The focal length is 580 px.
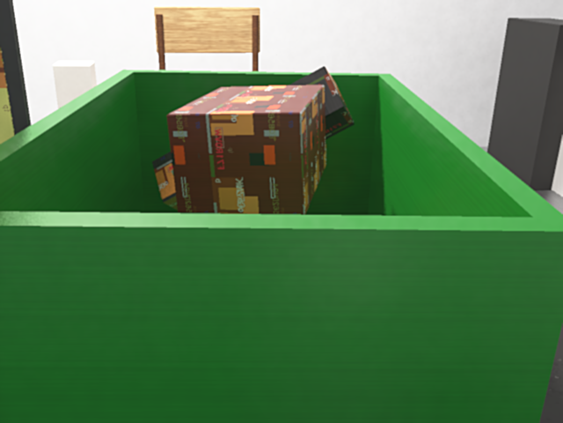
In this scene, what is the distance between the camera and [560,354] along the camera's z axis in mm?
428

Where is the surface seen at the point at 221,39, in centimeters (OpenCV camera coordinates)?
(-24.4, -69.7, 234.0)

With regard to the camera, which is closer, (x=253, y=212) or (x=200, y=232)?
(x=200, y=232)

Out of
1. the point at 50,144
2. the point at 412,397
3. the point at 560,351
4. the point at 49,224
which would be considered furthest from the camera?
the point at 560,351

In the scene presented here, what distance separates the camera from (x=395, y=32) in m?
3.266

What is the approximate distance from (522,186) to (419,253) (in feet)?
0.250

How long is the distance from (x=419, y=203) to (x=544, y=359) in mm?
177

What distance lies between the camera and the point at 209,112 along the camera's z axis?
355 mm

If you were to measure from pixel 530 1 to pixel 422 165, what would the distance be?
11.312 feet

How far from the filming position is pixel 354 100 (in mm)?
561

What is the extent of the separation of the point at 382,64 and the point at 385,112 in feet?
9.664

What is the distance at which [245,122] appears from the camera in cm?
34.7

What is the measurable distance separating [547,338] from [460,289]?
0.044m

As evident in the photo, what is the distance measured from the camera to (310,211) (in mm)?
604

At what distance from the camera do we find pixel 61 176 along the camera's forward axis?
1.185ft

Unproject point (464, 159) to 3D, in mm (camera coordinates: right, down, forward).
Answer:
(97, -28, 306)

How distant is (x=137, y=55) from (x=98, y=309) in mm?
3055

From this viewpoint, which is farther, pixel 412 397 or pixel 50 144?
pixel 50 144

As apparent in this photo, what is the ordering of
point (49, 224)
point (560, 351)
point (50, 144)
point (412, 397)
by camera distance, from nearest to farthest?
point (49, 224) < point (412, 397) < point (50, 144) < point (560, 351)

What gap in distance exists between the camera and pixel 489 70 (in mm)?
3451

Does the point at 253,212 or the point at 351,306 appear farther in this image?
the point at 253,212

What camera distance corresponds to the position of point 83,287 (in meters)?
0.219

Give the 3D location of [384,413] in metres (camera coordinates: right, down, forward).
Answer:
(0.044, 0.085, 0.243)
